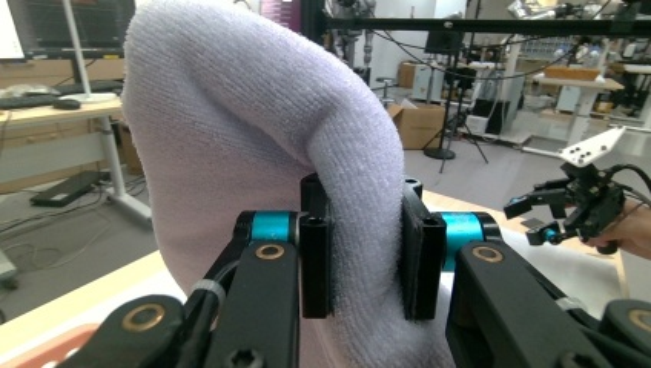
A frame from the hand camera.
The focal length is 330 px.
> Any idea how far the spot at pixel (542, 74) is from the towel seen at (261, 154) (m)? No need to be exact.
~3.43 metres.
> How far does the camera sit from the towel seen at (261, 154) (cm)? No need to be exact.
~10 centimetres.
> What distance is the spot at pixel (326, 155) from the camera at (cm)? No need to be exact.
~9 centimetres.
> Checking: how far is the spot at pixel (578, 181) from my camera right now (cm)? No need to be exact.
~43 centimetres.
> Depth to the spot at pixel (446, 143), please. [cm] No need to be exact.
~299 centimetres.
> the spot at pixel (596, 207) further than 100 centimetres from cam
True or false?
False.
